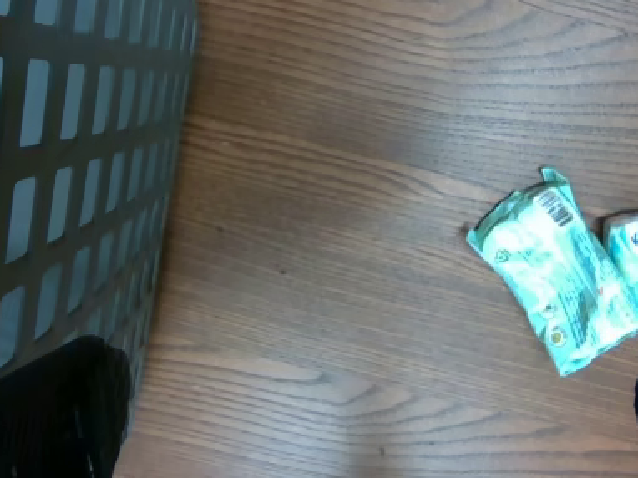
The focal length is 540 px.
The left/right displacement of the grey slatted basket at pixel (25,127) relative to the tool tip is 4.0 inches left.
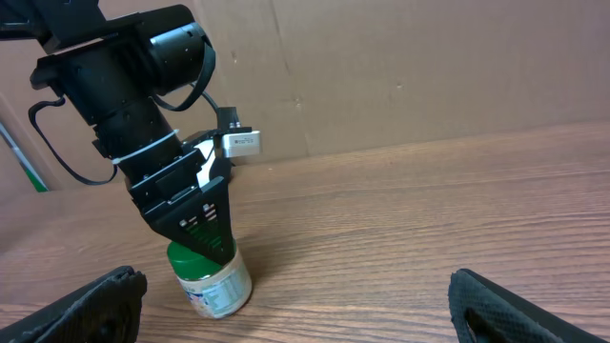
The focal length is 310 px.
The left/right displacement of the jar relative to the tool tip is 3.4 inches left.
